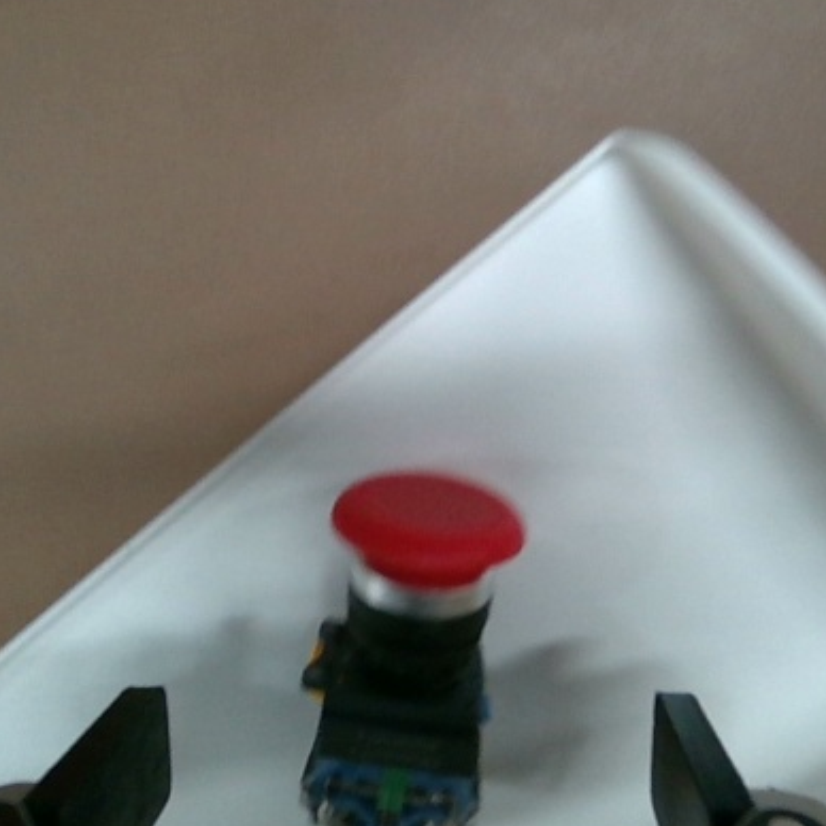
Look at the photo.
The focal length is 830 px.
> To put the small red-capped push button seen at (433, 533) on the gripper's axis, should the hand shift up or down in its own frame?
up
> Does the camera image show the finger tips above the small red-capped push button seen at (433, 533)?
nope
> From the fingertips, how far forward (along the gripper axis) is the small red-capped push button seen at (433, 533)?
0.8in
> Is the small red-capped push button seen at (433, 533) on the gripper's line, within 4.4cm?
yep
